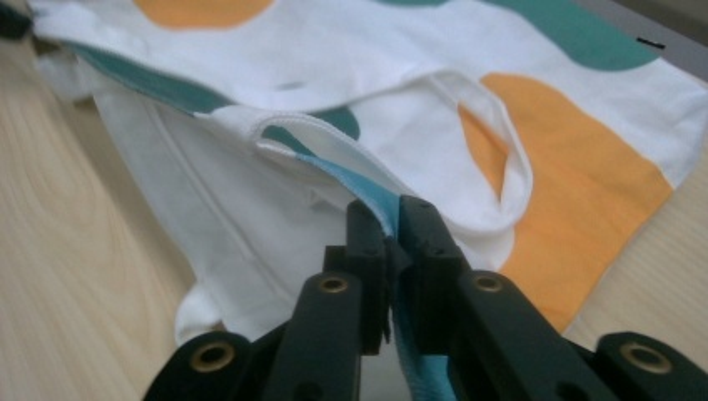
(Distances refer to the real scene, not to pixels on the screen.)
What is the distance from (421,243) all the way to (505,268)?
153mm

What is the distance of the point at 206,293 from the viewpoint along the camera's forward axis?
178mm

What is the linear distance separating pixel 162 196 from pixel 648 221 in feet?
1.058

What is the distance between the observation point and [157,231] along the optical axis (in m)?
0.202

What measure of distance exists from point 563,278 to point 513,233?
3.8 cm

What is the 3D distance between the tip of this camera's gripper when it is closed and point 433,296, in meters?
0.039

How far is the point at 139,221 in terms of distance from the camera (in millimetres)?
203

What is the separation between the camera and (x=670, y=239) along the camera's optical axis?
0.249m

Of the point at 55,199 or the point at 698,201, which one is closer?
the point at 55,199

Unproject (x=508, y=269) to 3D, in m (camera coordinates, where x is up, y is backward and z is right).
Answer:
(-0.040, -0.211, 0.091)

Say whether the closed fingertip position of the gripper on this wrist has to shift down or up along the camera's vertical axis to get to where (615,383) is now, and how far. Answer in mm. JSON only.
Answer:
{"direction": "down", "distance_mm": 20}

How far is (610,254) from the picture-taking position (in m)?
0.229

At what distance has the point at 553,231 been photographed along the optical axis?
230 mm

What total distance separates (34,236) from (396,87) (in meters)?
0.242

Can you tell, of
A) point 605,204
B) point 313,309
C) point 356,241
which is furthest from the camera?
point 605,204

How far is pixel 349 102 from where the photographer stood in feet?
0.863

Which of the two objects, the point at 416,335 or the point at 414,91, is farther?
the point at 414,91

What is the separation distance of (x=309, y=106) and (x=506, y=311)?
0.221 metres

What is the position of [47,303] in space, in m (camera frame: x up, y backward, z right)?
(-0.049, -0.174, -0.147)

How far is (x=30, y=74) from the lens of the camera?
0.844ft

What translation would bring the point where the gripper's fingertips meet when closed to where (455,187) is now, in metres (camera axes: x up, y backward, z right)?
(0.017, -0.124, 0.058)

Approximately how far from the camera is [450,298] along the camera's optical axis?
75 mm

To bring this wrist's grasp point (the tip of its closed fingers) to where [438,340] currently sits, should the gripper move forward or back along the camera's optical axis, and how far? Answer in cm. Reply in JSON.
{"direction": "back", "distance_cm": 3.5}

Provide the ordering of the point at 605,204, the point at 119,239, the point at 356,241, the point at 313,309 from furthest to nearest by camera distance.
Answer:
the point at 605,204, the point at 119,239, the point at 356,241, the point at 313,309

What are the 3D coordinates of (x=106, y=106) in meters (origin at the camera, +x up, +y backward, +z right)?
(0.063, -0.238, -0.163)

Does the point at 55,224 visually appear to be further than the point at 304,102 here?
No

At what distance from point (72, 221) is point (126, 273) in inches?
1.86
